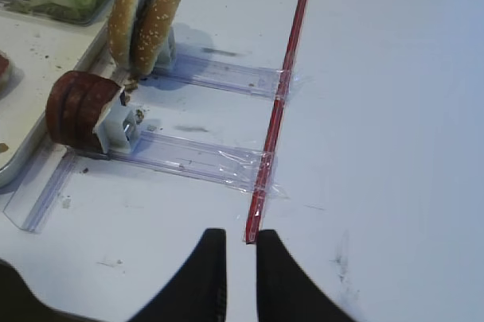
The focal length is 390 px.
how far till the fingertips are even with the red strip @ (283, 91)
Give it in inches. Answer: Approx. 11.4 in.
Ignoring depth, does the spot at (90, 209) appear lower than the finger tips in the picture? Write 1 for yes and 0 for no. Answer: 0.
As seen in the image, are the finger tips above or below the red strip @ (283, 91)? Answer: Below.
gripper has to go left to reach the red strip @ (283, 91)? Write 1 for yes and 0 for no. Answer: 0
